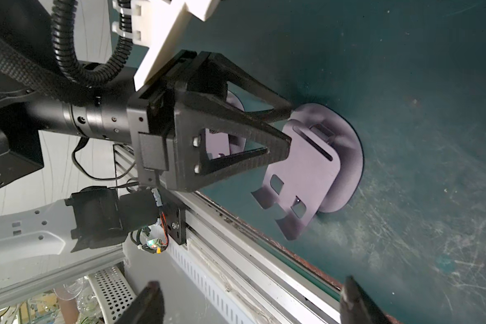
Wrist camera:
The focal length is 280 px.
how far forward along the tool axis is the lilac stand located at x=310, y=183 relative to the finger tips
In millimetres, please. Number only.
128
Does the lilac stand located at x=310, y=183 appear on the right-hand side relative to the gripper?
Yes.
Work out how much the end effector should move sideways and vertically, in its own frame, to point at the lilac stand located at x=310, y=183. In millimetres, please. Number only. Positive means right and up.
(46, -45)
